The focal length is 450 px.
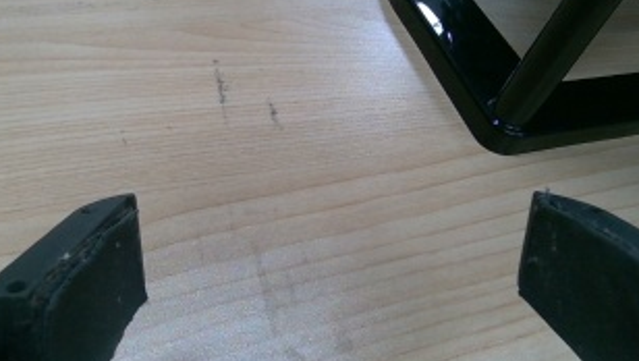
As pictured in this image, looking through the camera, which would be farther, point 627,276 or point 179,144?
point 179,144

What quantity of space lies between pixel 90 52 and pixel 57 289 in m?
0.182

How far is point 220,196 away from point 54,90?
9.4 centimetres

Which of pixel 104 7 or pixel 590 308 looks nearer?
pixel 590 308

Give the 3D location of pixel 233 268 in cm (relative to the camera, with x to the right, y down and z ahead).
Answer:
(-3.0, 3.1, 15.6)

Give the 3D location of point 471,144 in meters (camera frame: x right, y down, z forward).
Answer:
(0.068, -0.016, 0.209)

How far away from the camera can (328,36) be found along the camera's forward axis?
24.1 centimetres

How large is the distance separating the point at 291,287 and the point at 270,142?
0.217 ft

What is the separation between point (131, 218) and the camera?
85 millimetres

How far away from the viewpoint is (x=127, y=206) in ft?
0.282

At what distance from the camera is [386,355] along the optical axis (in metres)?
0.146

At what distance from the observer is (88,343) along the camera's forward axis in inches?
2.75

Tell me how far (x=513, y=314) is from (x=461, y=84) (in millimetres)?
107

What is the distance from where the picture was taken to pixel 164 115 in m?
0.193

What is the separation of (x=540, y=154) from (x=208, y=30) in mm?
172

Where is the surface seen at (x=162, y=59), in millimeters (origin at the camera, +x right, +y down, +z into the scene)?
(-76, -59, 213)

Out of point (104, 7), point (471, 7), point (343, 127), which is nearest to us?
point (343, 127)

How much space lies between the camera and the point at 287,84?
0.215m

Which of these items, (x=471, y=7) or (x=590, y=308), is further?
(x=471, y=7)

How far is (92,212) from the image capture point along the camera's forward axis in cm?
8.1

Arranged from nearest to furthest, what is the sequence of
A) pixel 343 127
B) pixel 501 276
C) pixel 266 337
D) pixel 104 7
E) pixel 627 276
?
pixel 627 276, pixel 266 337, pixel 501 276, pixel 343 127, pixel 104 7

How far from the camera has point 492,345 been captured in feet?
0.506

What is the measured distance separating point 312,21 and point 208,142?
10.2 cm
